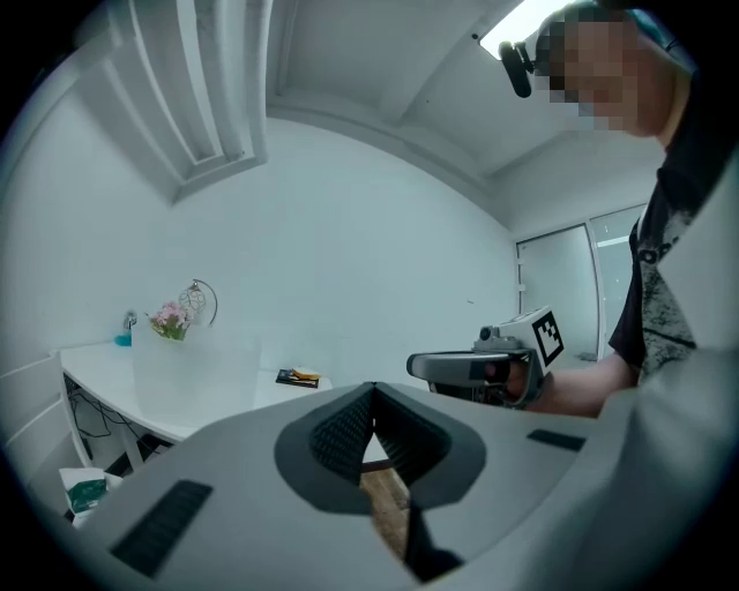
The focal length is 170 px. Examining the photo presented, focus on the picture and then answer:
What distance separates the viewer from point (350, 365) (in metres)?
1.00

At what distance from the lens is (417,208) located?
1282 millimetres

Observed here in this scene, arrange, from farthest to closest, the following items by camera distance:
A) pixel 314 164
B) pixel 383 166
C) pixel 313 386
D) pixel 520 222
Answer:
1. pixel 520 222
2. pixel 383 166
3. pixel 314 164
4. pixel 313 386

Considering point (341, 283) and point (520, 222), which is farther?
point (520, 222)

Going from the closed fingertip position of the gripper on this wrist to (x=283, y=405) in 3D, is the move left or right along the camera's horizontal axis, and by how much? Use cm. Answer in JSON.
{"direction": "left", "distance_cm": 5.0}

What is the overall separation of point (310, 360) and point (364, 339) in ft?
1.11

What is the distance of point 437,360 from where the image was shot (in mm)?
163

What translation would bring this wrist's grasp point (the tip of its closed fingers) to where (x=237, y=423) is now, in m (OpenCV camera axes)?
(-0.064, 0.000, -0.057)

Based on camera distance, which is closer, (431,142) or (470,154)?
(431,142)

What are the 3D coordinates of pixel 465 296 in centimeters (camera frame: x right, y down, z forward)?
(83.2, -0.6, 140.0)

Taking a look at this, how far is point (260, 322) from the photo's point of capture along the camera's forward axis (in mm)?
839

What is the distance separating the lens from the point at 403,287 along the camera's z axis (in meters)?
1.17

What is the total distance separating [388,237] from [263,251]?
791 millimetres

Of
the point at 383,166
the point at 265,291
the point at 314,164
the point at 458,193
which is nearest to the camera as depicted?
the point at 265,291

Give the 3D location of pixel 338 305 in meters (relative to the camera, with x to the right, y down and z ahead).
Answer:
(-0.181, 0.050, 1.004)

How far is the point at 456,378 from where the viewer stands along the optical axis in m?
0.15

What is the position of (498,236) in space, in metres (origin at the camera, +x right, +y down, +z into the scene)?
(1.502, -0.714, 1.714)

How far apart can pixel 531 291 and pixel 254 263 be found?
2658 millimetres

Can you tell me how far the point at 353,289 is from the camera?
1.04 metres

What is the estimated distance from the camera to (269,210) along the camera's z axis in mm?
887

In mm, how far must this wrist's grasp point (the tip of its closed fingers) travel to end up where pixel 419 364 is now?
76

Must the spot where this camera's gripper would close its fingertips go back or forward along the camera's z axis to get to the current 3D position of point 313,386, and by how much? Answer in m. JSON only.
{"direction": "forward", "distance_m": 0.649}

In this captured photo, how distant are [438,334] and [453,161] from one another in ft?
7.00

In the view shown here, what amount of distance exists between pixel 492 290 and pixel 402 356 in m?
1.21

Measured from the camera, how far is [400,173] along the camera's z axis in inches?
49.39

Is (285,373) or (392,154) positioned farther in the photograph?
(392,154)

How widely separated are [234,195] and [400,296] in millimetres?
1234
